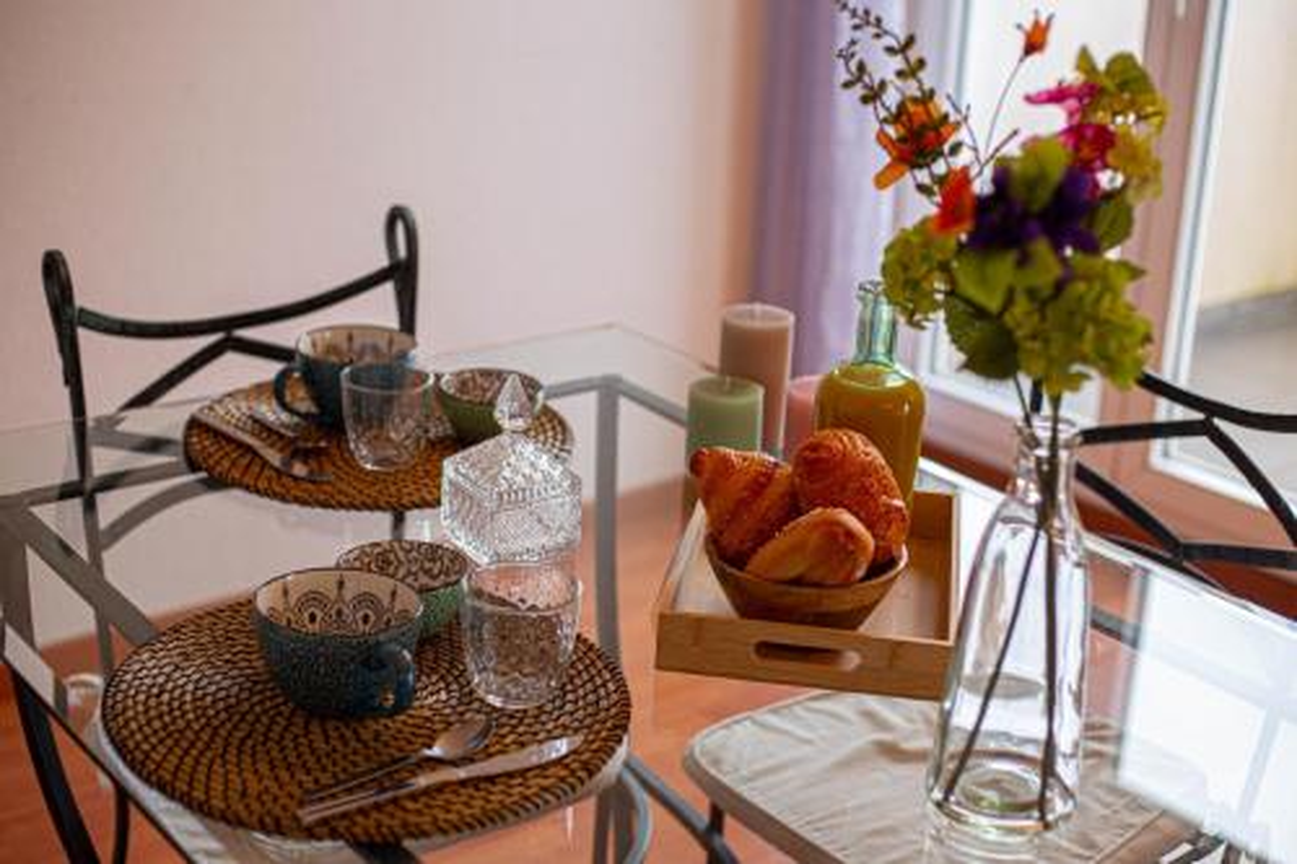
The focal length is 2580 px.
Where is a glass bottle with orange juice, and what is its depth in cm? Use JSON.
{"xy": [875, 390], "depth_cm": 205.5}
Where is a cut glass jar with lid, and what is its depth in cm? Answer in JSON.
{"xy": [512, 491], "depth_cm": 207.6}
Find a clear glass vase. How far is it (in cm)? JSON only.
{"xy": [1018, 662], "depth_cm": 174.2}
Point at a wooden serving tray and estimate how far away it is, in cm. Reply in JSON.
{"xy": [813, 649], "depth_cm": 190.9}
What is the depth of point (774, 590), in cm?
186.4
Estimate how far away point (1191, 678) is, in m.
2.023
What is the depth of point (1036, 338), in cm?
158.9
